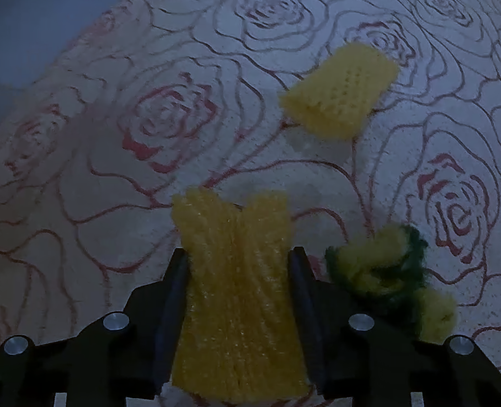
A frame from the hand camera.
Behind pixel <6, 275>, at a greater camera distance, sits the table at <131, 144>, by 4.0 cm.
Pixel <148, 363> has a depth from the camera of 6.9 cm.
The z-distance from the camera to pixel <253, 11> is 25.8 cm.
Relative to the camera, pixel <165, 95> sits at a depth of 20.6 cm.
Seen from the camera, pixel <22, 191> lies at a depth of 17.3 cm.
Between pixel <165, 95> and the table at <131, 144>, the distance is 4.3 cm.
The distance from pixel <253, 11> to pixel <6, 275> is 26.9 cm.
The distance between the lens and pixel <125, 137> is 18.9 cm.
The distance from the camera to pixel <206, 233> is 12.2 cm.
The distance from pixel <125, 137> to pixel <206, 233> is 10.2 cm.
